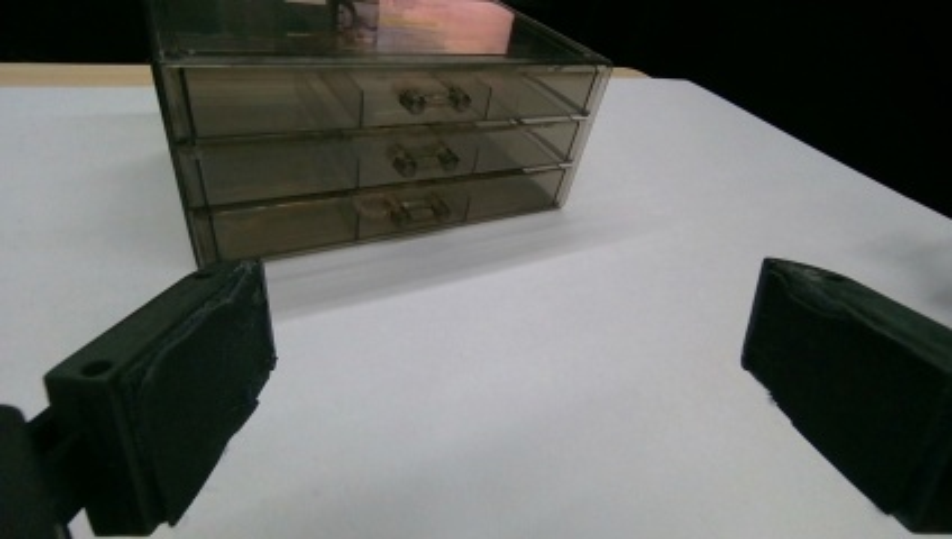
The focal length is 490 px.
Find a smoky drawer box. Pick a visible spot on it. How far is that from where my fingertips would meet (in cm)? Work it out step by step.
Where the fingertips would meet: at (520, 297), depth ≈ 11.2 cm
Smoky drawer box: at (373, 147), depth ≈ 24.5 cm
Ahead = object depth − fingertip depth = 24.5 − 11.2 = 13.3 cm
Right of the fingertips ≈ -6.1 cm
Down from the fingertips ≈ -6.8 cm
Straight-line distance = √(ahead² + right² + down²) = √(13.3² + (-6.1)² + (-6.8)²) = 16.1 cm
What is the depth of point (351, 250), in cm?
26.3
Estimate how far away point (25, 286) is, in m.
0.216
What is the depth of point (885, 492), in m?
0.065
